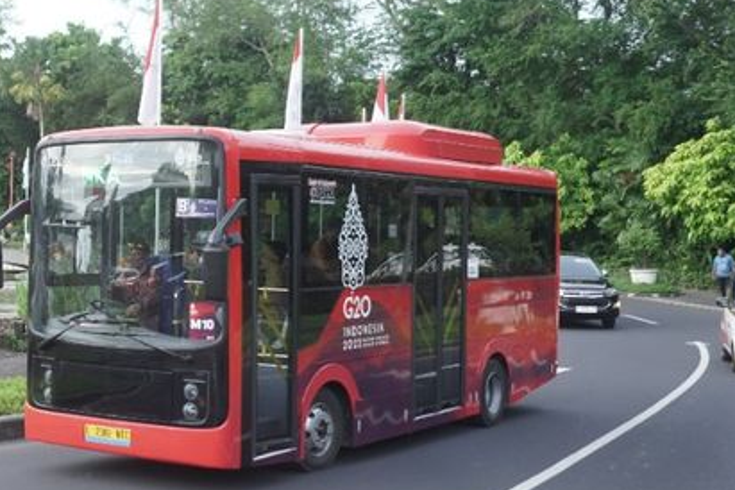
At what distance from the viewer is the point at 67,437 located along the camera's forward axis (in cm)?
942

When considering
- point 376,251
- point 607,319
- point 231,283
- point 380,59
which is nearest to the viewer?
point 231,283

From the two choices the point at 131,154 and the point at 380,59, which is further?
the point at 380,59

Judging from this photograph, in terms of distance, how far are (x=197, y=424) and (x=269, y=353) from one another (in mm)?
852

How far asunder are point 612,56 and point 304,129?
38929mm

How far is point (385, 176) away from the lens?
11.1 meters

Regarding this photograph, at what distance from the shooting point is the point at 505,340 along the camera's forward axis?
13744 mm

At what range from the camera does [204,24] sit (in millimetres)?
59960

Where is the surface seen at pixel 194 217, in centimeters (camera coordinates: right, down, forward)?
(-133, -21, 890)

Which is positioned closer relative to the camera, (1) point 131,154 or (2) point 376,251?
(1) point 131,154

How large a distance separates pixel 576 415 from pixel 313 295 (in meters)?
5.74

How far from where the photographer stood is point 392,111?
60.1 meters

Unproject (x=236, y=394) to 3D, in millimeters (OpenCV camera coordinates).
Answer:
(-997, 1140, 8947)

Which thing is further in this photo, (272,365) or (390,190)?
(390,190)

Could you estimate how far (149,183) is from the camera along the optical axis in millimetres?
9068

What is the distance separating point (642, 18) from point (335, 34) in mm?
17221

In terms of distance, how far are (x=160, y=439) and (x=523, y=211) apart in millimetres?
6541

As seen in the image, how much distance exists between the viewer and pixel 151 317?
9018 millimetres

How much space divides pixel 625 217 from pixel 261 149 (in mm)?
41043

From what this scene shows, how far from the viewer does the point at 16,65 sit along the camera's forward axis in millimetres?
70659

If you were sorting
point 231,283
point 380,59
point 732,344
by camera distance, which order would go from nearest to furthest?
1. point 231,283
2. point 732,344
3. point 380,59

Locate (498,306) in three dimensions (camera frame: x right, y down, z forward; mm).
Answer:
(1463, 692, 13487)

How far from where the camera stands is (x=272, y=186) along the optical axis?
9.41m
